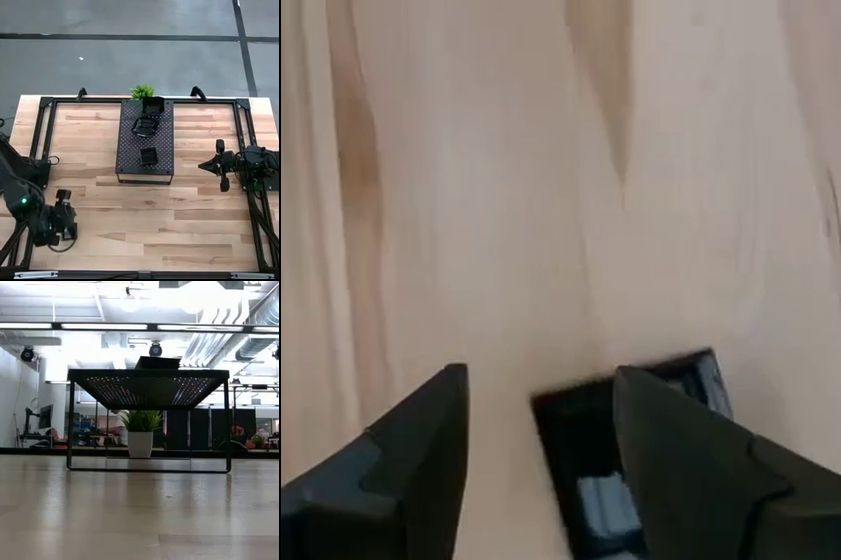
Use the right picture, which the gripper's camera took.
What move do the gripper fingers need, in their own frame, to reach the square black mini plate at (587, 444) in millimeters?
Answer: 20 mm to the right, 56 mm down and 63 mm forward
